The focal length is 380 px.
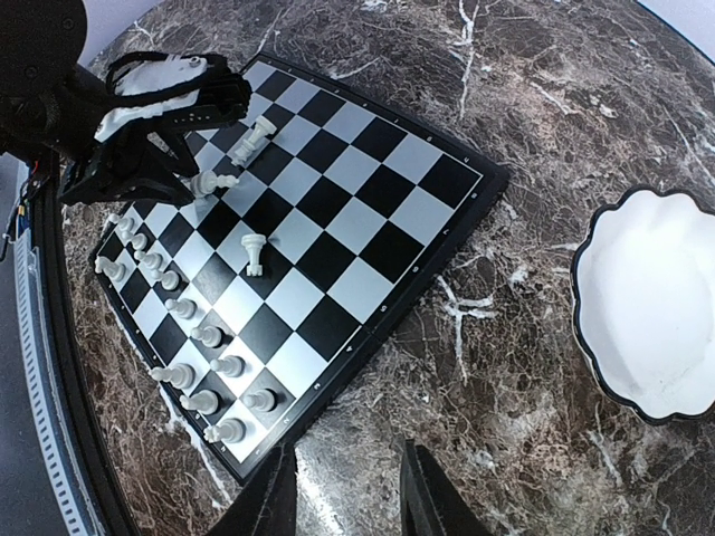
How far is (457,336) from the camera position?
0.235m

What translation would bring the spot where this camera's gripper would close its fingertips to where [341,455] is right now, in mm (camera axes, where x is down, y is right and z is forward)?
(71, -4, 140)

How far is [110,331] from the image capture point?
321 mm

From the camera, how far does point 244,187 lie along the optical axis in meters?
0.296

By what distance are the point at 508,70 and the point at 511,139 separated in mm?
74

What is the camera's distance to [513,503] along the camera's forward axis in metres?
0.194

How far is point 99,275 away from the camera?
32.4 cm

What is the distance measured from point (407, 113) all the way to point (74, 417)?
0.437 meters

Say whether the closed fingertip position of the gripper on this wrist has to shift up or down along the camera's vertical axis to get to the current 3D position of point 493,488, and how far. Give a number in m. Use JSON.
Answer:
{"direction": "down", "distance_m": 0.086}

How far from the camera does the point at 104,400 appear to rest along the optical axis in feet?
0.990

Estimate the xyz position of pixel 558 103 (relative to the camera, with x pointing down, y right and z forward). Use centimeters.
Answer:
(-13.4, 17.0, 25.8)

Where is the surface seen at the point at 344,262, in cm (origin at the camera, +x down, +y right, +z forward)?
(-0.4, -0.2, 25.3)

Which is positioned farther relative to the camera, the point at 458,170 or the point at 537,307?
the point at 458,170

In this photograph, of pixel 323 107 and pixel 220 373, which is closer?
pixel 220 373

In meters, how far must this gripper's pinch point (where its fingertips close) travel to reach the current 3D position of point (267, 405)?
0.154

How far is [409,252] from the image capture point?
24.3cm

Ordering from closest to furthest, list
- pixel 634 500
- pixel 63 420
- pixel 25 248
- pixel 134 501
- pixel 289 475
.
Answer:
pixel 289 475 < pixel 634 500 < pixel 134 501 < pixel 63 420 < pixel 25 248

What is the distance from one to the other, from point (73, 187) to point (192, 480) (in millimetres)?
234

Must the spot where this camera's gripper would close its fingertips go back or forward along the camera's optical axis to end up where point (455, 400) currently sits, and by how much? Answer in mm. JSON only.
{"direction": "forward", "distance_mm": 131}

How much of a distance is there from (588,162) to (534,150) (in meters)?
0.043

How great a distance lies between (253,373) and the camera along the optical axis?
24.9 centimetres

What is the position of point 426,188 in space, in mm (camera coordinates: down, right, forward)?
(-54, 53, 252)

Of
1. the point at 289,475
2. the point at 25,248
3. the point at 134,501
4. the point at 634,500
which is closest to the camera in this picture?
the point at 289,475

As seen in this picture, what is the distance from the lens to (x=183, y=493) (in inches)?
10.03

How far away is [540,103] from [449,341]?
7.97 inches

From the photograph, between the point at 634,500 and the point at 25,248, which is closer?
the point at 634,500

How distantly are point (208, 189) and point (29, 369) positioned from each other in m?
0.338
